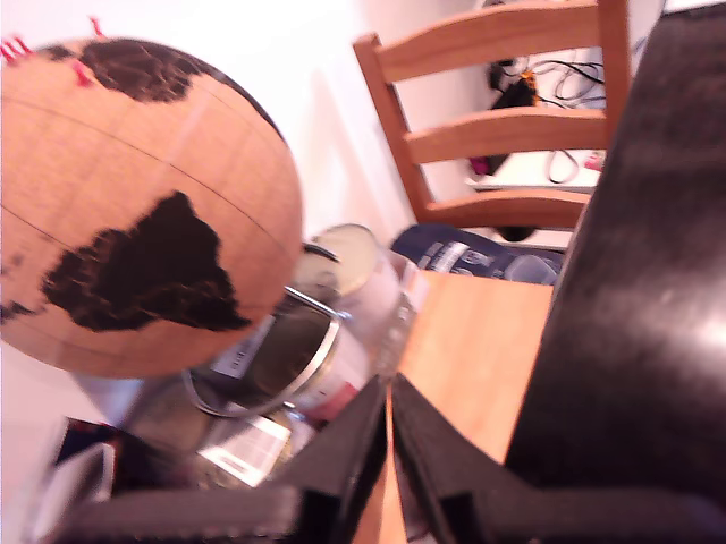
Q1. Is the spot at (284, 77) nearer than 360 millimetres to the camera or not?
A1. no

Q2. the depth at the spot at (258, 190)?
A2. Approximately 14.3 inches.

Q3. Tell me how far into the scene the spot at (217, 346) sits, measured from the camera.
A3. It's roughly 15.3 inches from the lens.

